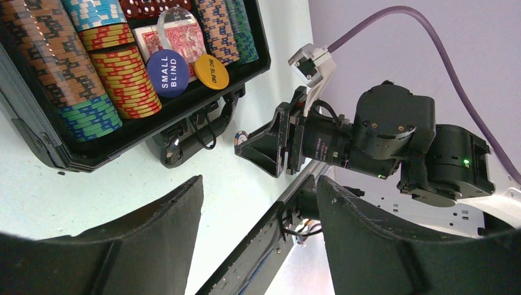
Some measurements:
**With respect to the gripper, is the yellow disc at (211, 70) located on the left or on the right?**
Pretty sure it's left.

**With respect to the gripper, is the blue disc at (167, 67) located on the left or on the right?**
Pretty sure it's left.

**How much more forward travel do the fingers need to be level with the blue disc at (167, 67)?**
Roughly 15.1 centimetres ahead of the tips.

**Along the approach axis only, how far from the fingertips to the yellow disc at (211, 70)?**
Around 19.2 centimetres forward.

